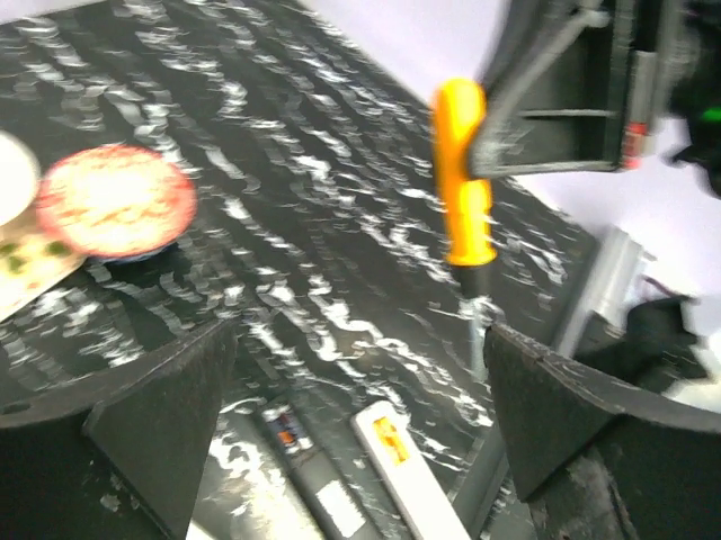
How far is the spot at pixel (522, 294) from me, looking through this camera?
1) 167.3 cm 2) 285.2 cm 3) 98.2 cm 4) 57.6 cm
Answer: 4) 57.6 cm
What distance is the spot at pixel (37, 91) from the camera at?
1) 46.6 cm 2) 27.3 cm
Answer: 1) 46.6 cm
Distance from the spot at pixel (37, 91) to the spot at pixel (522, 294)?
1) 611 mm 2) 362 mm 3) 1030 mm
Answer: 1) 611 mm
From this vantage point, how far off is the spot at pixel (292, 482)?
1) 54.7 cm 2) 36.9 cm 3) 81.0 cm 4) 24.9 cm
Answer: 2) 36.9 cm
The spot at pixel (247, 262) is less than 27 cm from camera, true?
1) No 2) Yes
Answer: 1) No
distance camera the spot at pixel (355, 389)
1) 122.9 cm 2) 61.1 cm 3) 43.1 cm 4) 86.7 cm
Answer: 3) 43.1 cm
